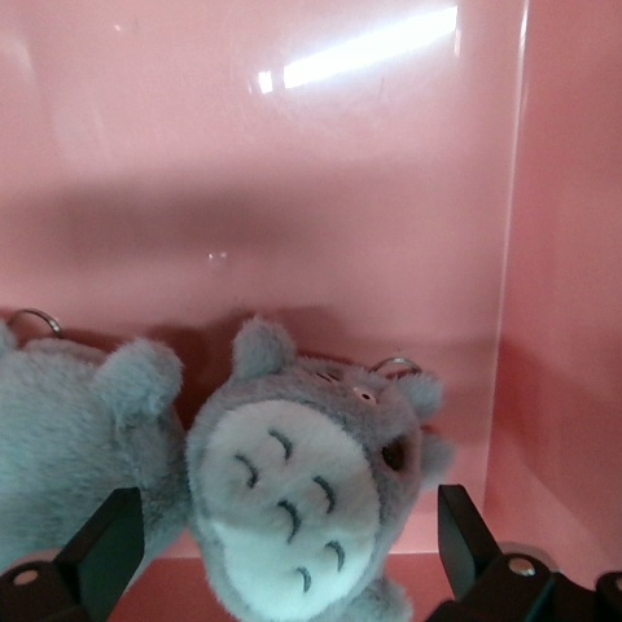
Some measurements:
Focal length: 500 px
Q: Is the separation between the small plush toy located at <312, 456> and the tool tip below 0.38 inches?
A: No.
